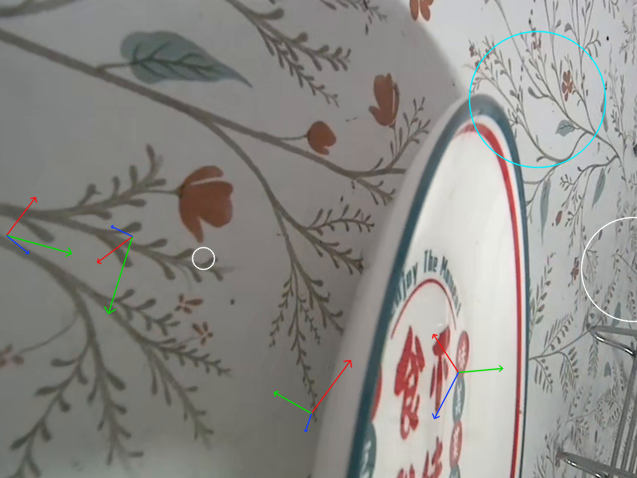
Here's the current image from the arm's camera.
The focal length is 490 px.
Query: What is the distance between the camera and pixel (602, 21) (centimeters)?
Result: 31.0
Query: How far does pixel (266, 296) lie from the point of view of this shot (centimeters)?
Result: 13.0
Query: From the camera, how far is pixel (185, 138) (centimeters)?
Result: 11.0
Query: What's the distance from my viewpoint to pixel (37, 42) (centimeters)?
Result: 8.8
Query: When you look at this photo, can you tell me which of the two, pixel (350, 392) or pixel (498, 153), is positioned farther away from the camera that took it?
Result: pixel (498, 153)
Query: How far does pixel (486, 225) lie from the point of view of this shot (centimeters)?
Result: 19.1
